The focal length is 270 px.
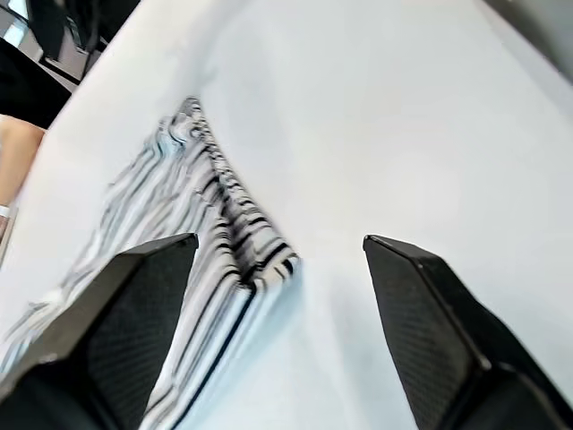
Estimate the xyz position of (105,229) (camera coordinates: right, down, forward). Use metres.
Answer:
(-0.202, -0.001, 0.298)

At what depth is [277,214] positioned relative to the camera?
0.166m

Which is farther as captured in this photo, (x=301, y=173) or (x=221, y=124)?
(x=221, y=124)

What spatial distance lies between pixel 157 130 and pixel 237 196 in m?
0.181

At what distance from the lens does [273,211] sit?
169 mm

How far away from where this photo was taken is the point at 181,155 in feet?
0.851

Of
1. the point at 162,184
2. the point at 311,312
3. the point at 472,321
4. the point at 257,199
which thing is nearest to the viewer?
the point at 472,321

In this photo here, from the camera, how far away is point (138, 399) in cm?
6.5

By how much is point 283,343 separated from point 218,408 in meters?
0.051

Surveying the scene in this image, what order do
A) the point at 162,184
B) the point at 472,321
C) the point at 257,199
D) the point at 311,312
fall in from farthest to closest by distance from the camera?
the point at 162,184 → the point at 257,199 → the point at 311,312 → the point at 472,321

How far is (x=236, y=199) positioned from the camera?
0.191 m

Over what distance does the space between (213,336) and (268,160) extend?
0.386 ft

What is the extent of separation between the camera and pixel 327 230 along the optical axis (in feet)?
0.470

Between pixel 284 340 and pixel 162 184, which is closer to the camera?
pixel 284 340

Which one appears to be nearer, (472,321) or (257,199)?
(472,321)

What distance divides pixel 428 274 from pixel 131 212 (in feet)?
0.951

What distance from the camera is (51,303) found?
1.013 ft

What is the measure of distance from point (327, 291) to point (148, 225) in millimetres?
193

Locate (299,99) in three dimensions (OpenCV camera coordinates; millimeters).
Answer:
(8, -94, 195)

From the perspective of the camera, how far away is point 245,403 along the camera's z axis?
0.134 meters

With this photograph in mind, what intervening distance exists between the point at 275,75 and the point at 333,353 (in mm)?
208

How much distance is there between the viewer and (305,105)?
189 mm

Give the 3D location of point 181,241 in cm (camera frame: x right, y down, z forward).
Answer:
(-3.5, 0.4, 8.9)
